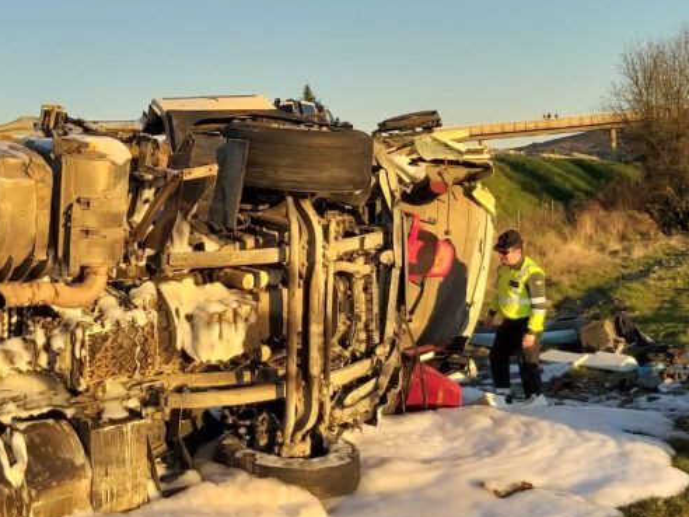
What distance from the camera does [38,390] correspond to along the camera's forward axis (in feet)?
13.4

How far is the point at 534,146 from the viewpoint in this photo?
40450 millimetres

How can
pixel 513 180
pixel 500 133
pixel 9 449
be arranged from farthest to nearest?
pixel 500 133
pixel 513 180
pixel 9 449

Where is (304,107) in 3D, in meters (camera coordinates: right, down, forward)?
(-0.30, -1.11, 6.48)

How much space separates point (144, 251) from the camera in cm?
458

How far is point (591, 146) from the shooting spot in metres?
39.7

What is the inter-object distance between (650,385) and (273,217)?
458 cm

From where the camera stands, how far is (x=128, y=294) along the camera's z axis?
4449 mm

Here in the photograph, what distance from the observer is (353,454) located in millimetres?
5070

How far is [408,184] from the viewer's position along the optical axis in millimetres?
6241

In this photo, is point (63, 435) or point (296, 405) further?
point (296, 405)

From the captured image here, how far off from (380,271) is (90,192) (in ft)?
7.67

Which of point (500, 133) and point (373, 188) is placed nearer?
point (373, 188)

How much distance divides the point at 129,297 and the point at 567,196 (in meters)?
26.3

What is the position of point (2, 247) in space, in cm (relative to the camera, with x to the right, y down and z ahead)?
(-152, -5, 376)

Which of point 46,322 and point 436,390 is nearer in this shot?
point 46,322

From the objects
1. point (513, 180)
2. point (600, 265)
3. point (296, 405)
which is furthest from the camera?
point (513, 180)

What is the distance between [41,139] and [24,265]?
0.68 metres

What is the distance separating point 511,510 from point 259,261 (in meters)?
1.85

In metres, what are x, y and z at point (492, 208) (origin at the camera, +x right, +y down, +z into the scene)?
(1.27, -0.46, 8.04)

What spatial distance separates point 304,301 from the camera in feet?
16.4

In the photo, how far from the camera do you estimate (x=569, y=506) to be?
5.00 metres

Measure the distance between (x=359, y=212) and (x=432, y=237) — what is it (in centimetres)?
197
